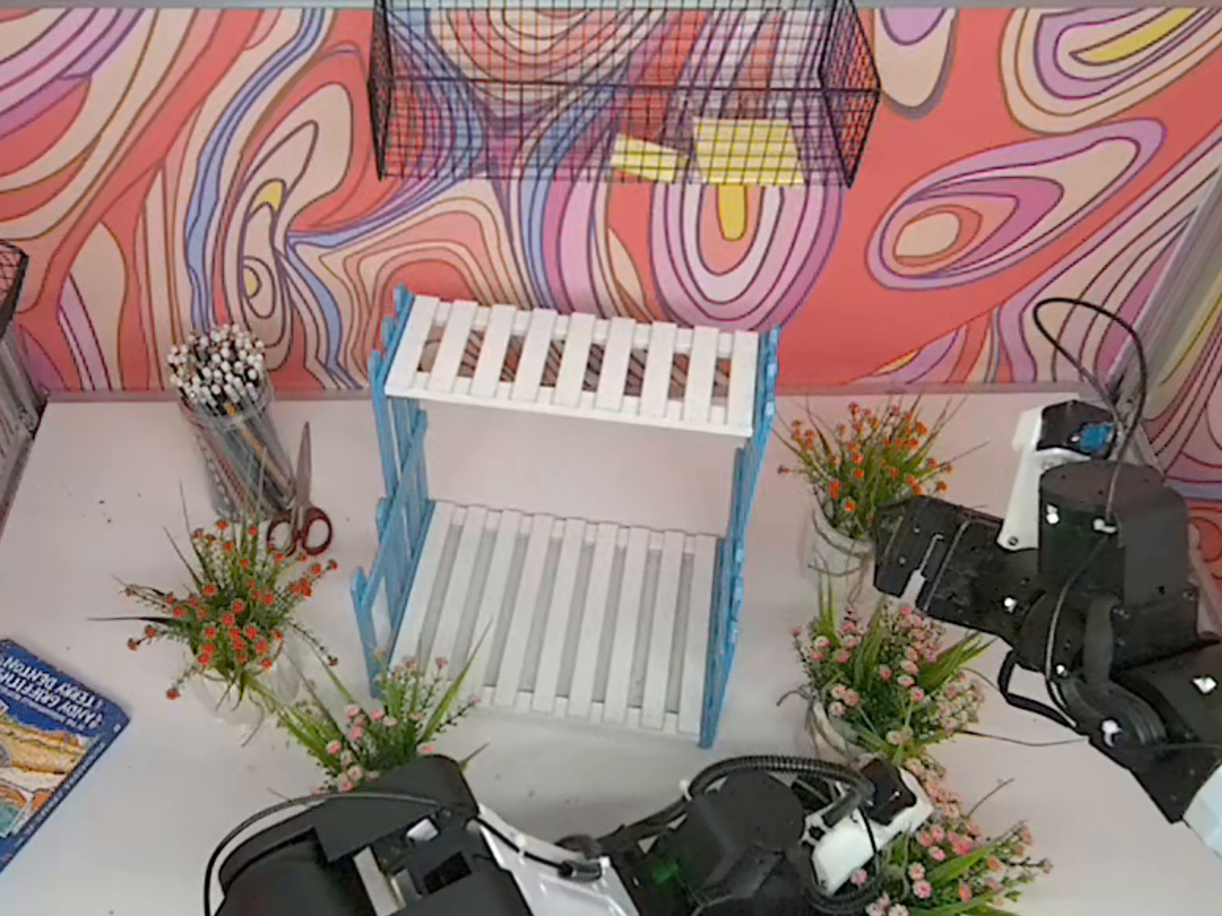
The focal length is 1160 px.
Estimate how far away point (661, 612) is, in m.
1.03
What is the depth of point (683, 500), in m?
1.14
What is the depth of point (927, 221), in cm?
112.6
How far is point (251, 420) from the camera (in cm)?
103.0
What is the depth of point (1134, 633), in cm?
56.8
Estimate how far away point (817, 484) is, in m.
1.02
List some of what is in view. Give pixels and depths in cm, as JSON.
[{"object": "red handled scissors", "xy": [306, 528], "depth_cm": 111.1}, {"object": "pencil cup holder", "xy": [216, 372], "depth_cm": 98.6}]
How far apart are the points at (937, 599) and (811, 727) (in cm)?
24.6
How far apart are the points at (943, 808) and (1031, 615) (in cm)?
19.5
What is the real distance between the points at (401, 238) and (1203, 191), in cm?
76.4
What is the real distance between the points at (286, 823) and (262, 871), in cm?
2.3
